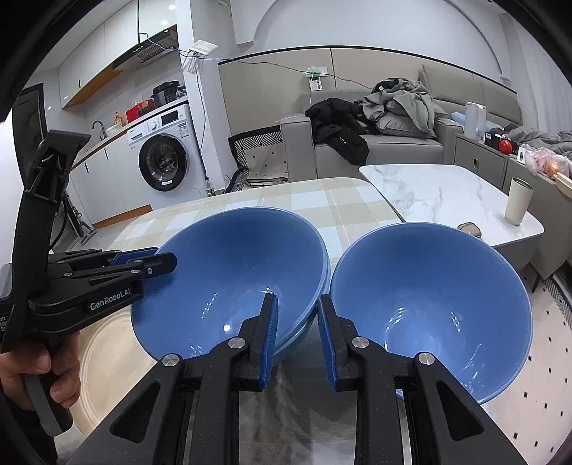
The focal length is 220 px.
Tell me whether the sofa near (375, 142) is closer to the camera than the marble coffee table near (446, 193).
no
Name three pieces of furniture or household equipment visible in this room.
Sofa, marble-top table, washing machine
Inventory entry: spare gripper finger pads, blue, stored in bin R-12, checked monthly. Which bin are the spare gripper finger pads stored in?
R-12
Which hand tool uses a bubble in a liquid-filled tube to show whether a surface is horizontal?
A spirit level
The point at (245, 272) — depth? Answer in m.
~0.24 m
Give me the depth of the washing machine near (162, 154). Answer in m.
~1.62 m
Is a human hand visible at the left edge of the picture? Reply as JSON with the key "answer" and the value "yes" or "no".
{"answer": "yes"}
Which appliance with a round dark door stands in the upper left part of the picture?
A washing machine
